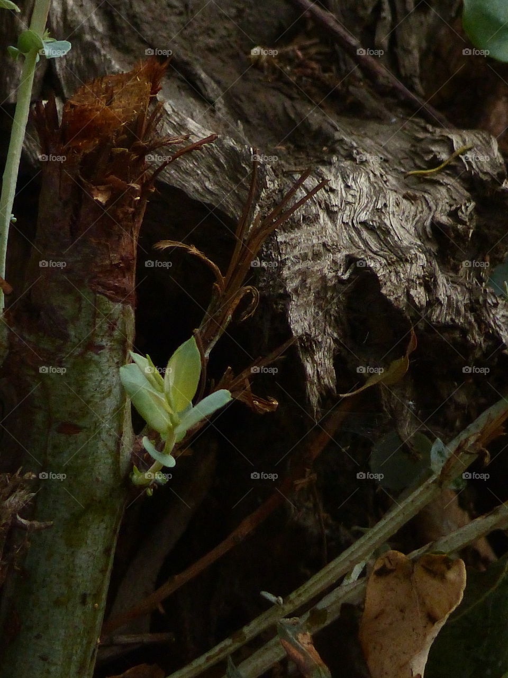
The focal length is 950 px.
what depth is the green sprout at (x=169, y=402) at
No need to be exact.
301 millimeters.
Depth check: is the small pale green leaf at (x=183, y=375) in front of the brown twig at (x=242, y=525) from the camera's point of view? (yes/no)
Yes.
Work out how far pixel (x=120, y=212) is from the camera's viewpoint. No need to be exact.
334 millimeters.
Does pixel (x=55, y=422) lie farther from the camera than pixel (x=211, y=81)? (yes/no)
No.
